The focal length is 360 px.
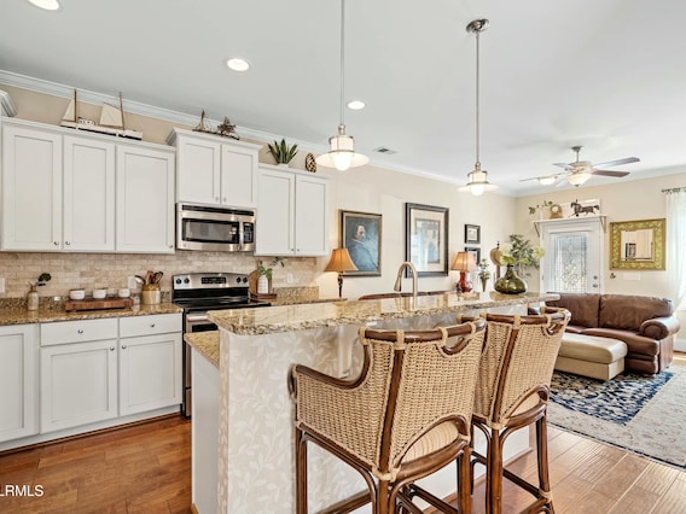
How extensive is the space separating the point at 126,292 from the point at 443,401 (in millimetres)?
2882

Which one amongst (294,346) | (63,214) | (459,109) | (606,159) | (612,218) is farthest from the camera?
(612,218)

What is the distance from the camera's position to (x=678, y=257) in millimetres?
5362

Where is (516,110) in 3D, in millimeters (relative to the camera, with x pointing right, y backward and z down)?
(1622, -3420, -1375)

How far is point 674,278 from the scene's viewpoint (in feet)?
17.7

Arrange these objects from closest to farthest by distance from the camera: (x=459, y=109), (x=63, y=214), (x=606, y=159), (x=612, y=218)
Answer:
(x=63, y=214) → (x=459, y=109) → (x=606, y=159) → (x=612, y=218)

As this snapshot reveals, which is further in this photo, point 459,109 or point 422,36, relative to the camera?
point 459,109

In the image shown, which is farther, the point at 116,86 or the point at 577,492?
the point at 116,86

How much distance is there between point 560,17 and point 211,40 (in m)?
2.12

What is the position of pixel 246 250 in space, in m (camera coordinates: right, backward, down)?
(-0.96, -3.59, -0.07)

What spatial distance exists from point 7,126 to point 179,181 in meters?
1.17

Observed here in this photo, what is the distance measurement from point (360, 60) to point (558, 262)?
19.2 ft

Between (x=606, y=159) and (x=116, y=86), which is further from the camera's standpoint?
(x=606, y=159)

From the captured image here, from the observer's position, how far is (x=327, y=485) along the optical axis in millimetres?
1641

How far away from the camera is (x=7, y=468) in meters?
2.21

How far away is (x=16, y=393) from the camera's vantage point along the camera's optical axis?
2353mm

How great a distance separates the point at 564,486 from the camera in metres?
2.18

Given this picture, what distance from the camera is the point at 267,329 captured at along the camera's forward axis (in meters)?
1.13

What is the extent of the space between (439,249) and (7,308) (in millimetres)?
5229

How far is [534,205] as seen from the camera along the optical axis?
7131mm

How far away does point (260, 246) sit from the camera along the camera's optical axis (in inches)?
147

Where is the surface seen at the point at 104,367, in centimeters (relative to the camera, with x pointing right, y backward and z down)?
(-178, -265, 82)

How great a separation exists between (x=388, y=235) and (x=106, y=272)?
3.46 meters
